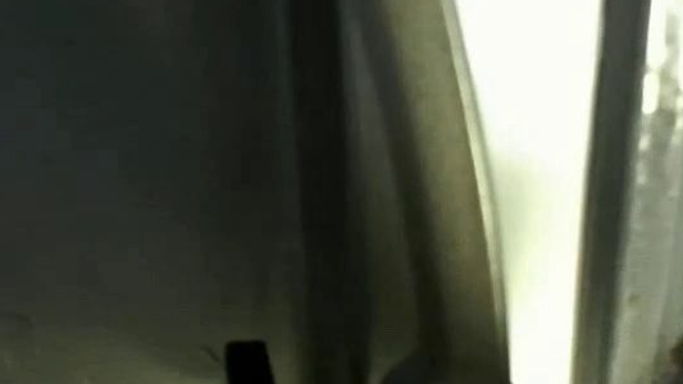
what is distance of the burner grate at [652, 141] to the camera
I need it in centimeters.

Maybe 17.3 cm.

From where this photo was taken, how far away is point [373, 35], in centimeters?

I'd say 11.3 cm.

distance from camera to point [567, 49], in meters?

About 0.166 m.

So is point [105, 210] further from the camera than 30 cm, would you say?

nope

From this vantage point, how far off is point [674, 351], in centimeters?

I'd estimate 18.6 cm.

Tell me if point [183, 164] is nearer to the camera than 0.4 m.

yep

